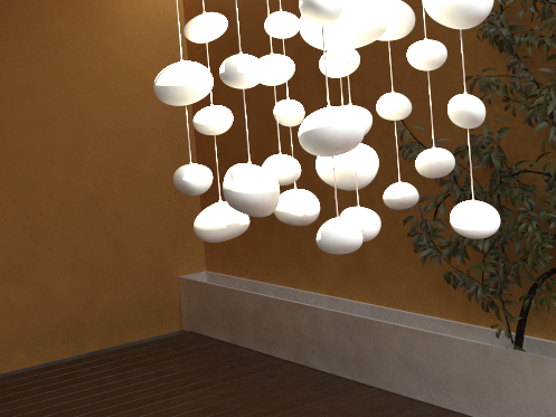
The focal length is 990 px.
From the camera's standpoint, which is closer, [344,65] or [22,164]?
[344,65]

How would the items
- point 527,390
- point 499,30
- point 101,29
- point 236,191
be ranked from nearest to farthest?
point 236,191, point 499,30, point 527,390, point 101,29

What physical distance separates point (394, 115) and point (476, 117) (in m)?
0.40

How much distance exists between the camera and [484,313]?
17.7 feet

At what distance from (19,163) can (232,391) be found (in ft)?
6.89

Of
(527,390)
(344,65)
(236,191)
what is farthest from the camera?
(527,390)

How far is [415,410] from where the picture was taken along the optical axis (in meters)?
5.36

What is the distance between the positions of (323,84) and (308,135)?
457cm

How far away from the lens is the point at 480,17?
67.1 inches

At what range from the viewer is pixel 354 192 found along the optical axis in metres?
6.06

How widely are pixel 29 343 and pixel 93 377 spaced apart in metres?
0.64

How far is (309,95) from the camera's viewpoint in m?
6.25

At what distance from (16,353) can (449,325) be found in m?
2.88

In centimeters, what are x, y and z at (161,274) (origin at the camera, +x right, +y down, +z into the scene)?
(-85, 48, 725)

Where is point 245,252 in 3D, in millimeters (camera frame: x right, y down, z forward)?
(-232, 305, 7052)

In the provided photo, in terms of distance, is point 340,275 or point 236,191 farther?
point 340,275

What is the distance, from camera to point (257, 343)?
665 cm

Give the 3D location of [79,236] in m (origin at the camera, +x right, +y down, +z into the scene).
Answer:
(-1.37, 0.20, 6.83)

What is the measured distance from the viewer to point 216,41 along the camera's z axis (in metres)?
6.97

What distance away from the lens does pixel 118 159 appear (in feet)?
22.9

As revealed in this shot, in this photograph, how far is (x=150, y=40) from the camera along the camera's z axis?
708cm

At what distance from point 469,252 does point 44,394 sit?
2.65m

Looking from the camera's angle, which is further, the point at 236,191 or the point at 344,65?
the point at 344,65
